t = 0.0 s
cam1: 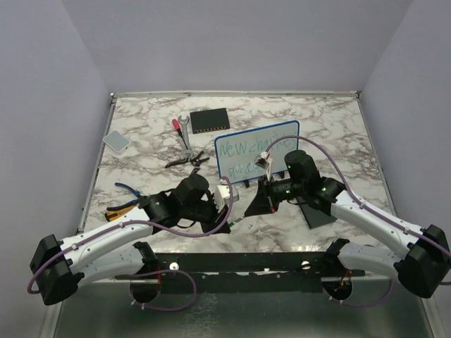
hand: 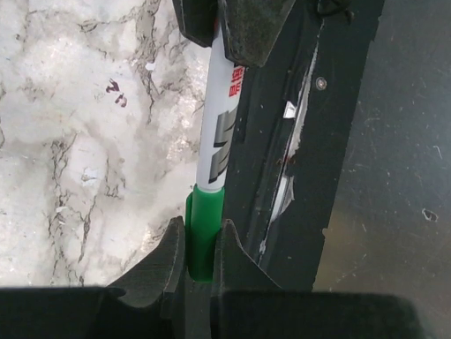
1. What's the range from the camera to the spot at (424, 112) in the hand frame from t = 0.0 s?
I'd estimate 38.7cm.
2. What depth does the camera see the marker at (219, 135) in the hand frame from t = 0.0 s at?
10.6cm, roughly.
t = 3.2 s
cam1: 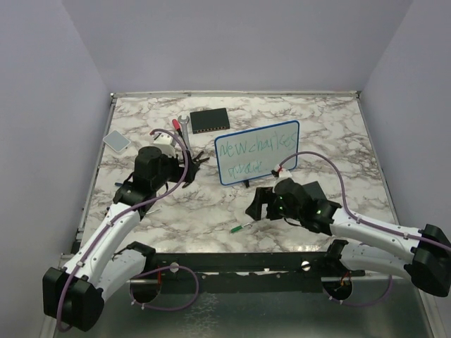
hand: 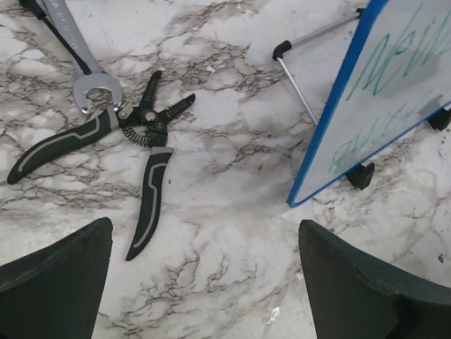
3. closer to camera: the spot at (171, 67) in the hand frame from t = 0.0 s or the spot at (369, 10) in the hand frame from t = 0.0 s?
The spot at (171, 67) in the hand frame from t = 0.0 s, it seems.
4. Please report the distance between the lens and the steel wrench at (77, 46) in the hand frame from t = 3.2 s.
The depth is 31.4cm.
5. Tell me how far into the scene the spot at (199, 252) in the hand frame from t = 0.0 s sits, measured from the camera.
It's 12.4cm away.
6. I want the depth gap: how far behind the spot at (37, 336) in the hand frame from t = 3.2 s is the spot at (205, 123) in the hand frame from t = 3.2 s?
25.2cm more distance.
